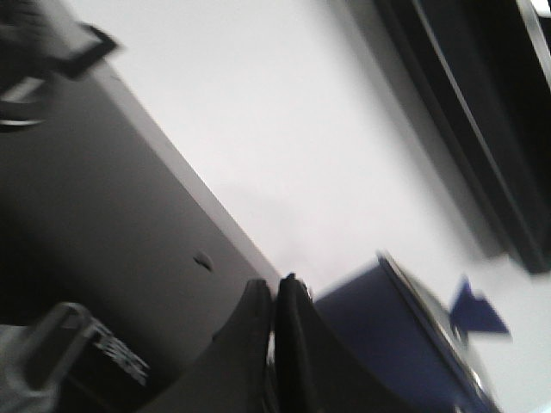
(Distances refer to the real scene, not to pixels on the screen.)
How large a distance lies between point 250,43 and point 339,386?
0.51 m

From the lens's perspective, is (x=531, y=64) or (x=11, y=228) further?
(x=531, y=64)

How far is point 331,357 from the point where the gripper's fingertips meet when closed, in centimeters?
4.2

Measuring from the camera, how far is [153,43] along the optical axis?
20.41 inches

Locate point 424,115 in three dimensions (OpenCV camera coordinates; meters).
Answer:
(0.202, -0.100, 0.579)

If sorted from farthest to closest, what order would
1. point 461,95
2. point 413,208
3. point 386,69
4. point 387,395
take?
point 413,208 > point 386,69 > point 461,95 > point 387,395

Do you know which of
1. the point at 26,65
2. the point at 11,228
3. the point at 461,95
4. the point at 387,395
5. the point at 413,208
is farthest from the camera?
the point at 413,208

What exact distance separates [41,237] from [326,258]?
1.513 feet

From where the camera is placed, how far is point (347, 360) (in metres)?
0.08

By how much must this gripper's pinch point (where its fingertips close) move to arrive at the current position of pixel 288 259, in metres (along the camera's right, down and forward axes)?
(0.020, 0.073, 0.525)

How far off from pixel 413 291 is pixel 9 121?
0.989 ft

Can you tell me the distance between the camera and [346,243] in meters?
0.64

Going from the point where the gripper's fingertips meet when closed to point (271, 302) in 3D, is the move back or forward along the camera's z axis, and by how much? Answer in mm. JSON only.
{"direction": "back", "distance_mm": 19}

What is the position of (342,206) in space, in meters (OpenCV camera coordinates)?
(0.097, 0.024, 0.618)

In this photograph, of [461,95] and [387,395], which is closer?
[387,395]

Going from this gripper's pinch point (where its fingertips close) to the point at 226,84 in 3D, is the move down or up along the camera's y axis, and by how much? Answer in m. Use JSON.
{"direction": "up", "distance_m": 0.166}

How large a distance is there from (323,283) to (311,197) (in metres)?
0.15

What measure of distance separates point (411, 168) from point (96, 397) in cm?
50.2

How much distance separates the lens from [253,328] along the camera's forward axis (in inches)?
3.34

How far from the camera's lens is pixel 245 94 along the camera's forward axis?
0.55m

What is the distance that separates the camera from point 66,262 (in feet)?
0.82

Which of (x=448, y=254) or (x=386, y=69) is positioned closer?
(x=386, y=69)

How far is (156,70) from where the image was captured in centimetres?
52.9

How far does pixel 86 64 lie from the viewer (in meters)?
0.37

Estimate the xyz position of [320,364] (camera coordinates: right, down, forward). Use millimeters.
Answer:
(8, 30, 74)

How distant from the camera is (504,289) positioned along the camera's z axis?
27.66 inches

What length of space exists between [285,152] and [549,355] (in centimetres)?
62.5
